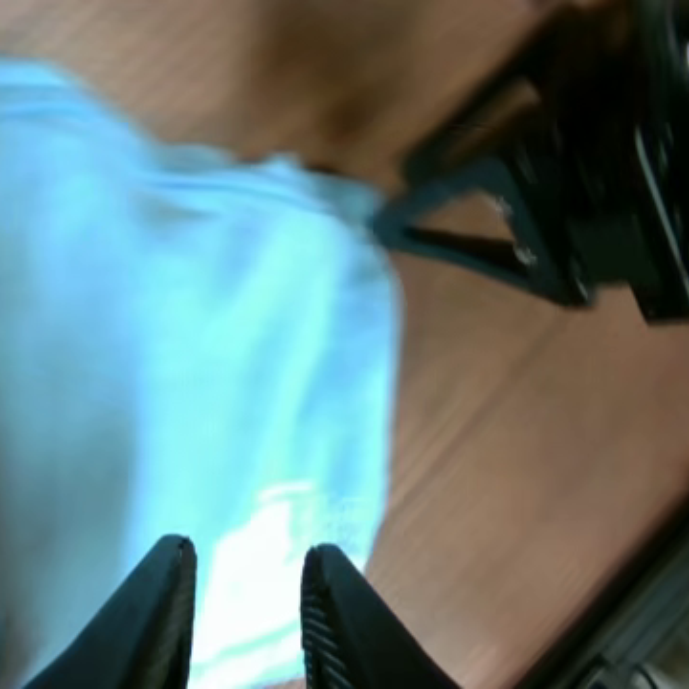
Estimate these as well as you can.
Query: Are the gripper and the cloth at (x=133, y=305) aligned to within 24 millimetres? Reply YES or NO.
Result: NO.
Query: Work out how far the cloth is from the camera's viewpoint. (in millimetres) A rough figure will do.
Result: 244
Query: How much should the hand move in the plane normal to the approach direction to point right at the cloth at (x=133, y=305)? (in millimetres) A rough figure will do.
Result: left: 46, down: 21
